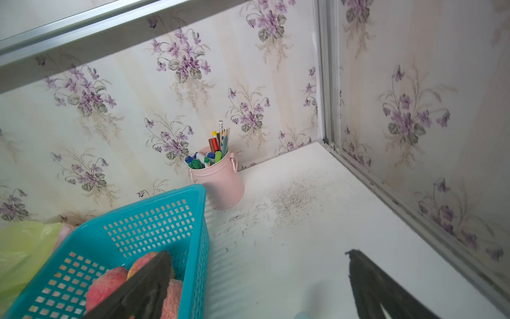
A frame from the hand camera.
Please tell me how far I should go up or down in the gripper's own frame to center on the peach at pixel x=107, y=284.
196mm down.
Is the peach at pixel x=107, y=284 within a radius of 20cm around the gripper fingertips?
No
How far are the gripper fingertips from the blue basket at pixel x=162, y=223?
Approximately 327mm.
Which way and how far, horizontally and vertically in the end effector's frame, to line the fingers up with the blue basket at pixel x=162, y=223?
190mm to the left; 177mm down.
